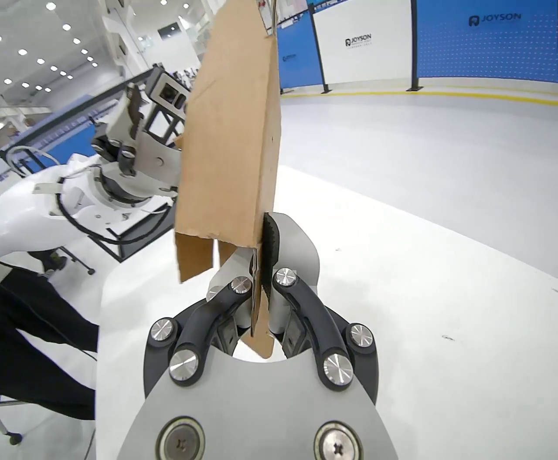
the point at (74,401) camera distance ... 0.689 m.
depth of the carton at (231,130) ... 0.102 m.
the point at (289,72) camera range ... 3.552 m.
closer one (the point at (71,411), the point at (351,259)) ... The point at (351,259).
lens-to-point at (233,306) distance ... 0.079 m.
